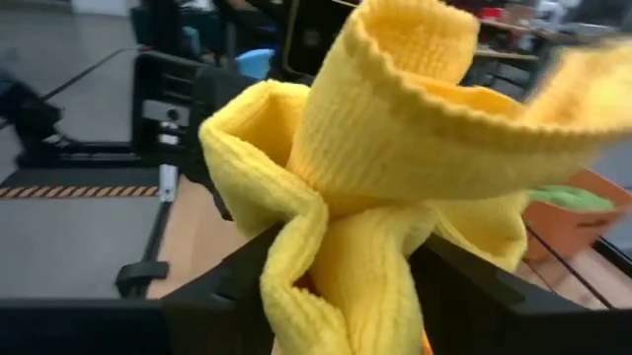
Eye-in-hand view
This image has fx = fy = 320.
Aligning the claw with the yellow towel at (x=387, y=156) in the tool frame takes 0.5 cm right and 3.6 cm up.
